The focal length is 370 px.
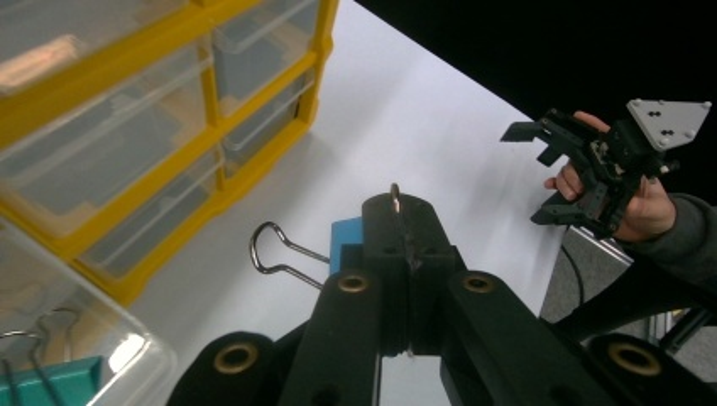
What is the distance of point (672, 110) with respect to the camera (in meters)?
0.330

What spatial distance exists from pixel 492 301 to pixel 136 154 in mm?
214

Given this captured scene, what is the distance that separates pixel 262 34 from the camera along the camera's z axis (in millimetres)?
221

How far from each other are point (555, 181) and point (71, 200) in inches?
17.03

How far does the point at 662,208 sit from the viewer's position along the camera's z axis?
362 millimetres

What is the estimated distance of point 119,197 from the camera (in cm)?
22.0

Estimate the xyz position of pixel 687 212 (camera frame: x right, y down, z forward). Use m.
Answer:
(0.348, 0.010, 0.385)

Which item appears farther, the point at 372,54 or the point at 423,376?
the point at 372,54

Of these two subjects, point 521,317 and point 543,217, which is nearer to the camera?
point 521,317

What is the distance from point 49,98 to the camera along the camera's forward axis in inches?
5.50

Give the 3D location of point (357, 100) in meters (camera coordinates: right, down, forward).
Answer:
(-0.001, -0.133, 0.476)

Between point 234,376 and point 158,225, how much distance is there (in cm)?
27.2

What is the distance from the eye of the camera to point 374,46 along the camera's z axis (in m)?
0.535

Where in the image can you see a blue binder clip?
(344, 239)

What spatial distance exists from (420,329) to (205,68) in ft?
0.597

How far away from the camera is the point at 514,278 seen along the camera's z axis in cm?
41.7

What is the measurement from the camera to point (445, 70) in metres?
0.552

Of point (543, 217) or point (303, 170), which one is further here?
point (303, 170)
